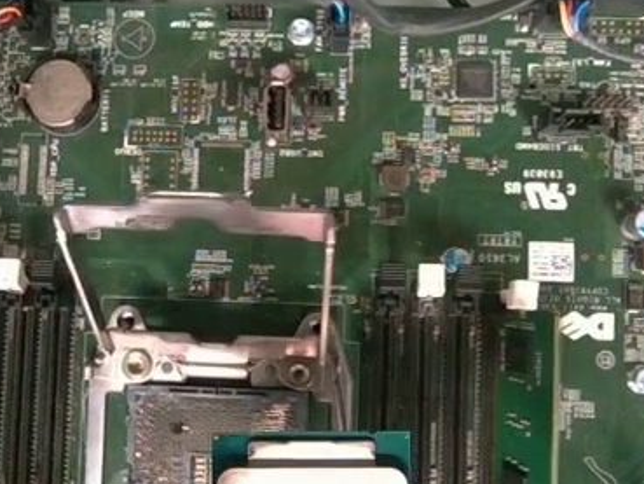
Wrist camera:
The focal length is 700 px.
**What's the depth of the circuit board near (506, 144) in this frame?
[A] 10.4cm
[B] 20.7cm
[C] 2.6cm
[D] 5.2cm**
[B]

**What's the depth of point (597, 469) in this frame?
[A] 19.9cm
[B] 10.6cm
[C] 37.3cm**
[A]

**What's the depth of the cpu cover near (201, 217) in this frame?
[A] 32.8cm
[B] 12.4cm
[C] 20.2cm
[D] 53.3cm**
[C]

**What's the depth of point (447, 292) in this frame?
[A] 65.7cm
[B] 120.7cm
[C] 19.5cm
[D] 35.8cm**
[C]

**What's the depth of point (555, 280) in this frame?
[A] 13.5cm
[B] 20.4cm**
[B]

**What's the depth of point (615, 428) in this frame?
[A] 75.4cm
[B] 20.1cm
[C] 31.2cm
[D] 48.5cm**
[B]

